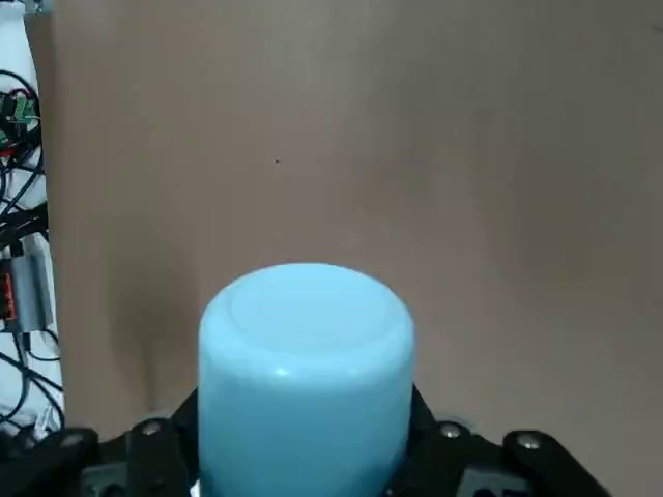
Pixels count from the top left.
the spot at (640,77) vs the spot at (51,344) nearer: spot at (640,77)
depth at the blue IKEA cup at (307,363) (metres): 0.086
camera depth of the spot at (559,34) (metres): 0.395
